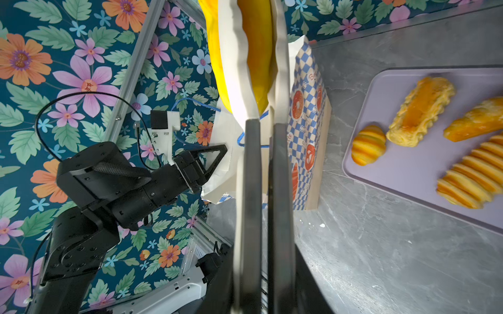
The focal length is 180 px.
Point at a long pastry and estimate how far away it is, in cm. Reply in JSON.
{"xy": [428, 98], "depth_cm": 35.2}
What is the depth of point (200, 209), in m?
0.82
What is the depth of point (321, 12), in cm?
52.7
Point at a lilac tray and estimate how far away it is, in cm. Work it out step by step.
Position in the image: (406, 171)
Endpoints: (422, 68), (422, 205)
Span in pixels = 205 - 68 = 137 px
Real span ~ 28.8 cm
Distance from the camera = focal length * real span / span in pixels = 180 * 28.8 / 137 = 37.8 cm
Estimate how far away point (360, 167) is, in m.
0.44
